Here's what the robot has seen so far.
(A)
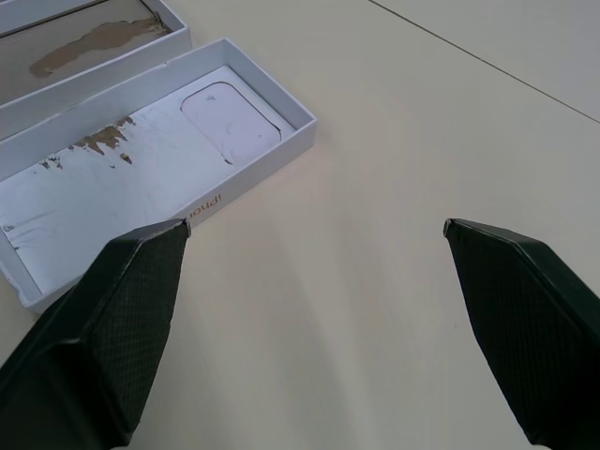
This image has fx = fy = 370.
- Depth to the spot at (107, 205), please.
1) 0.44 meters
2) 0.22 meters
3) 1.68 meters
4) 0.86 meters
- 2)
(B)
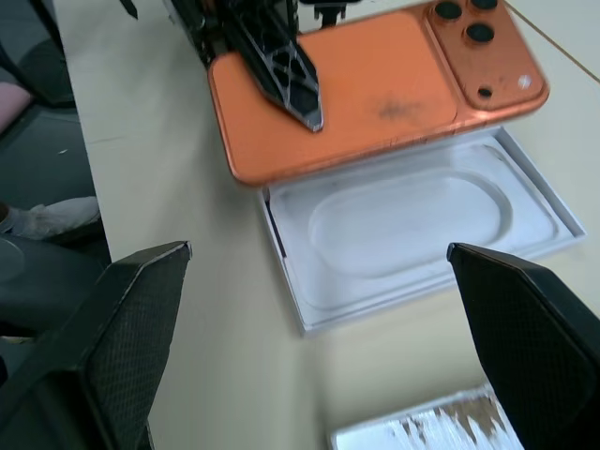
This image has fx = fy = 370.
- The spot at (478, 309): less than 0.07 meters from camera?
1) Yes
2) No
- 2)
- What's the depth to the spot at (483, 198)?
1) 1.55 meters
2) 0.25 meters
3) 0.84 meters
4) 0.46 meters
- 2)
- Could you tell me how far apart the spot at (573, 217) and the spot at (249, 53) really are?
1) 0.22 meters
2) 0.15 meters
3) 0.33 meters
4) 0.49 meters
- 1)
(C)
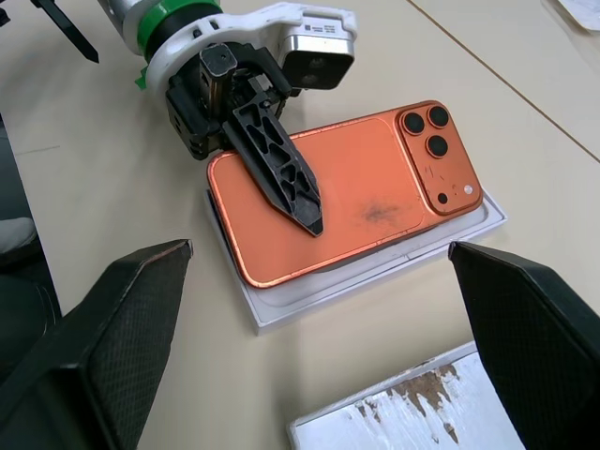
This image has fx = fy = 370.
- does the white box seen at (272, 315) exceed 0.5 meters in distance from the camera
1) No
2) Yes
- 1)
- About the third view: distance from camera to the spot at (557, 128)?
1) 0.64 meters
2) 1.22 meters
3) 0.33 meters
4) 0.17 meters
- 3)
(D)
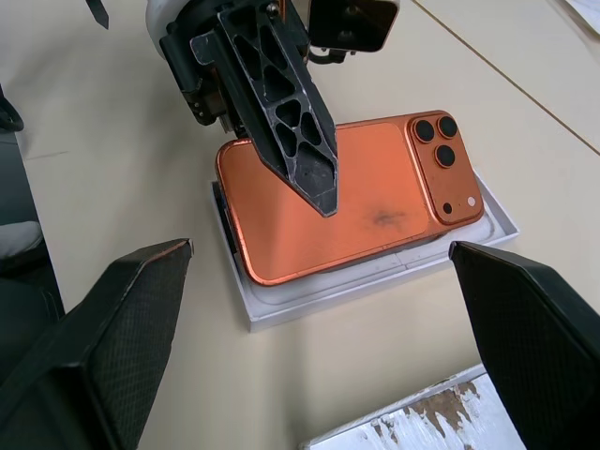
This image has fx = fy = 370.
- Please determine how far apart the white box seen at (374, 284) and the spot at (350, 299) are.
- 0.02 meters.
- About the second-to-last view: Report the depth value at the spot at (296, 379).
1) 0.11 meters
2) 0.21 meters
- 2)
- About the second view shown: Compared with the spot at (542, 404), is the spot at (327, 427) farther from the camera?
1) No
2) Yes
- 2)
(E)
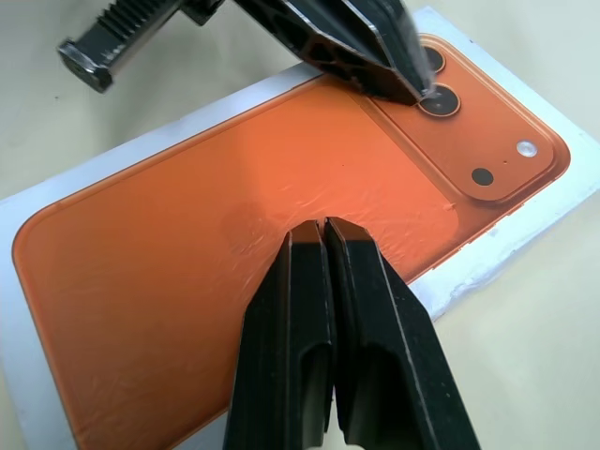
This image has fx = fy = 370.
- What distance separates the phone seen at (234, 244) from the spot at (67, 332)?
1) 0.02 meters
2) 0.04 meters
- 2)
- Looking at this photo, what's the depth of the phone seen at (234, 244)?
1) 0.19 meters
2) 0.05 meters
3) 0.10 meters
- 3)
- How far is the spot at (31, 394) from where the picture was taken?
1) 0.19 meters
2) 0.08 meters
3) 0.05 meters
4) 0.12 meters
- 2)
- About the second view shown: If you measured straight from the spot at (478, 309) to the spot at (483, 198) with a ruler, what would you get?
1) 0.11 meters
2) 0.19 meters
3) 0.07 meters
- 2)
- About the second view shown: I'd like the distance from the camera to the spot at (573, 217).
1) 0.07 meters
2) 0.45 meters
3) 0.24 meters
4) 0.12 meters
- 3)
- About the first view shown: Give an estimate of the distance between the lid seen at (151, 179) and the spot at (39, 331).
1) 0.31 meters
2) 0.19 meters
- 2)
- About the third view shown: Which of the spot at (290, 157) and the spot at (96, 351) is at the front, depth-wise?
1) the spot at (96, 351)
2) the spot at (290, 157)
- 1)
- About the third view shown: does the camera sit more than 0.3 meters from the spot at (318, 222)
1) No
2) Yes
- 1)
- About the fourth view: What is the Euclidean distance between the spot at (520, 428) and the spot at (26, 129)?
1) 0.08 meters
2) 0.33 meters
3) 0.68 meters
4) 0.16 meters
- 2)
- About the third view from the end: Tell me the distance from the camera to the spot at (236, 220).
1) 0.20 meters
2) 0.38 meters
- 1)
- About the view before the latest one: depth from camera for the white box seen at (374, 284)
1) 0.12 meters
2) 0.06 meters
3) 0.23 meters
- 3)
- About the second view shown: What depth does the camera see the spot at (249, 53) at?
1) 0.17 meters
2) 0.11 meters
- 1)
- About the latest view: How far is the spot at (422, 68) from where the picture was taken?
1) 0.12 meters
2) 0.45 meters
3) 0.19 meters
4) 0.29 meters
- 1)
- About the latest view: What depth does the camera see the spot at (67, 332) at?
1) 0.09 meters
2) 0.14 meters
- 1)
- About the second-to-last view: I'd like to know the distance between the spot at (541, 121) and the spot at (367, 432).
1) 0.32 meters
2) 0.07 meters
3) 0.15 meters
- 1)
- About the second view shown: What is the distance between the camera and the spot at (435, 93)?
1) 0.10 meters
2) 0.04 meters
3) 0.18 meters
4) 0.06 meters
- 3)
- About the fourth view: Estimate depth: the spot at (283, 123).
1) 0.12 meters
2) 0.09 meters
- 1)
